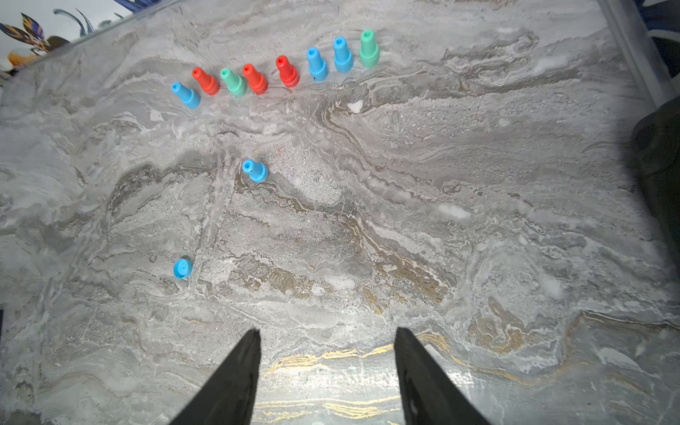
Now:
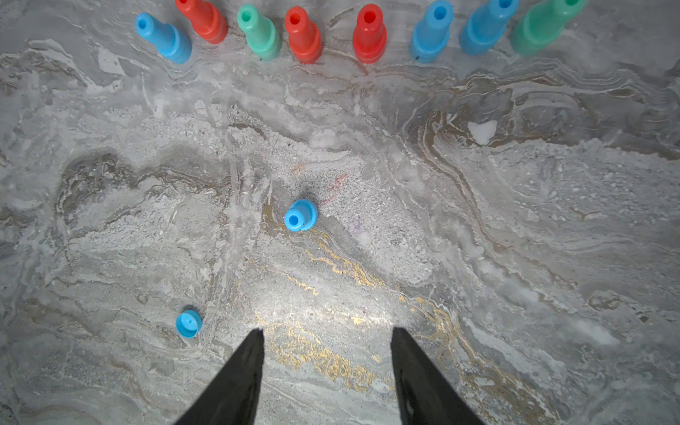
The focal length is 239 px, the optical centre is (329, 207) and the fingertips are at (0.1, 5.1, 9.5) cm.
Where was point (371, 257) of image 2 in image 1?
[302, 193]
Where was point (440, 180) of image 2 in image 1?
[337, 137]
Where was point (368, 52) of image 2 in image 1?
[287, 79]
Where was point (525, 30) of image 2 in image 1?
[360, 54]
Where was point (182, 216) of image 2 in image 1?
[186, 193]
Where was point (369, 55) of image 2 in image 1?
[288, 81]
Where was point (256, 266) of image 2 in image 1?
[230, 216]
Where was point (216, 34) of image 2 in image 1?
[213, 89]
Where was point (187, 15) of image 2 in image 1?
[197, 79]
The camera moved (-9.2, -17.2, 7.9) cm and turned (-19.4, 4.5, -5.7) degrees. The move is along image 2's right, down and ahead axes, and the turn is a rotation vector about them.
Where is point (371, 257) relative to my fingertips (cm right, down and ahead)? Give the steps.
Same point in image 1: (302, 193)
Lens distortion: small
With the camera's turn undone = (302, 193) rotated by (19.4, -4.5, 5.7) degrees = (285, 102)
Shift in y = 102 − 257 = -155 px
Pixels from centre = 102 − 207 = -105 px
Depth = (focal length × move down − pixels from centre × move ahead) ÷ shift = (239 × (-17.2) − (-105) × 7.9) ÷ (-155) = (-4110.8 − (-829.5)) ÷ (-155) = -3281.3 ÷ (-155) = 21.2 cm
Right of the camera ≈ 3.7 cm
Down from the camera ≈ 4.1 cm
From the fingertips = (right, down, depth) − fingertips = (3.7, 4.1, 21.2) − (0.1, 5.1, 9.5) = (3.6, -1.0, 11.7) cm
Would the fingertips close on that exact spot? no
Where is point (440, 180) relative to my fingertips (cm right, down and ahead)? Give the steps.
Same point in image 1: (337, 137)
Lens distortion: small
With the camera's turn undone = (337, 137) rotated by (19.4, -4.5, 5.7) degrees = (331, 36)
Shift in y = 36 − 180 = -144 px
Pixels from centre = 36 − 207 = -171 px
Depth = (focal length × move down − pixels from centre × move ahead) ÷ shift = (239 × (-17.2) − (-171) × 7.9) ÷ (-144) = (-4110.8 − (-1350.9)) ÷ (-144) = -2759.9 ÷ (-144) = 19.2 cm
Right of the camera ≈ 8.9 cm
Down from the camera ≈ -2.0 cm
From the fingertips = (right, down, depth) − fingertips = (8.9, -2.0, 19.2) − (0.1, 5.1, 9.5) = (8.8, -7.1, 9.7) cm
Would the fingertips close on that exact spot? no
